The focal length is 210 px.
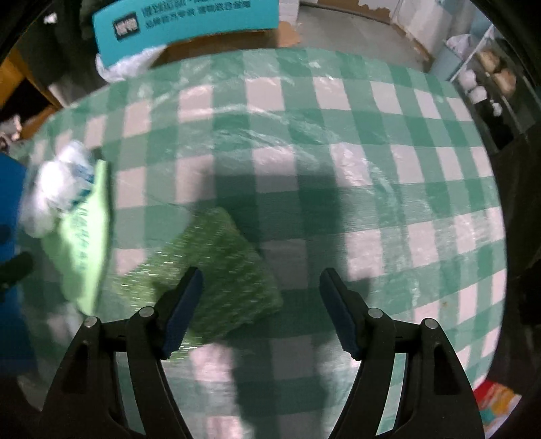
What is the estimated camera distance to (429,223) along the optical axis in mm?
134

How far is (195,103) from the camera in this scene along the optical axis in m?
0.15

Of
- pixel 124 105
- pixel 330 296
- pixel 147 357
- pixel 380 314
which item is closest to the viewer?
pixel 147 357

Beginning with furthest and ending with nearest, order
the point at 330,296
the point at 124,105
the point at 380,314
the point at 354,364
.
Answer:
the point at 124,105 → the point at 354,364 → the point at 330,296 → the point at 380,314

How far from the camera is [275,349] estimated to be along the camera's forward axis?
0.409 feet

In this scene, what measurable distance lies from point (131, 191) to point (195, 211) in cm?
6.2

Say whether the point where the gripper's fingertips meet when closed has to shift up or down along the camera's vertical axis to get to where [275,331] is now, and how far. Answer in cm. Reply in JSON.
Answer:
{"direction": "down", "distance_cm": 4.1}

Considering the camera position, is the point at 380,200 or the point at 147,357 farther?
the point at 380,200

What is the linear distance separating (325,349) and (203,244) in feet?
0.38

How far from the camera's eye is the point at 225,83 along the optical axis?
0.15 metres

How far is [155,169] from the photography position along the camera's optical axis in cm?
14.8

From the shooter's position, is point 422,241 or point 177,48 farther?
point 177,48

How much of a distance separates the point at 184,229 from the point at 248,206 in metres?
0.05

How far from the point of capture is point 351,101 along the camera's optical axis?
14.8 cm

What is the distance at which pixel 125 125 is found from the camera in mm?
150

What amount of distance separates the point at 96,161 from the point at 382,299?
0.899 ft

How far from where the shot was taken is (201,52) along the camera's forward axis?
29.0 centimetres

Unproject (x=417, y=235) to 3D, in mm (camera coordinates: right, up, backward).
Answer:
(124, -13, -133)

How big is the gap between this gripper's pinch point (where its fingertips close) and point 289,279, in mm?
19

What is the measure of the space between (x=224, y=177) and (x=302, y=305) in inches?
4.13

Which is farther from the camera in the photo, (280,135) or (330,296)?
(280,135)

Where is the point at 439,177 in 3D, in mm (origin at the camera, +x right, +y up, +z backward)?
(162, 37, -136)

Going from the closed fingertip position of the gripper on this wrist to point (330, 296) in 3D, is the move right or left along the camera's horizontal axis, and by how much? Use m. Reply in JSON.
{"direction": "right", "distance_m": 0.033}

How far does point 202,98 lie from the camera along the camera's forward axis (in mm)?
149

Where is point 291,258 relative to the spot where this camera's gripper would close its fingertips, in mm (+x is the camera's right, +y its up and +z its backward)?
(19, 10, -8)

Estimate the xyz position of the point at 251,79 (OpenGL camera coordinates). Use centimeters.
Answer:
(-0.9, 11.7, -14.8)

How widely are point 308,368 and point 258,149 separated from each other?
0.17m
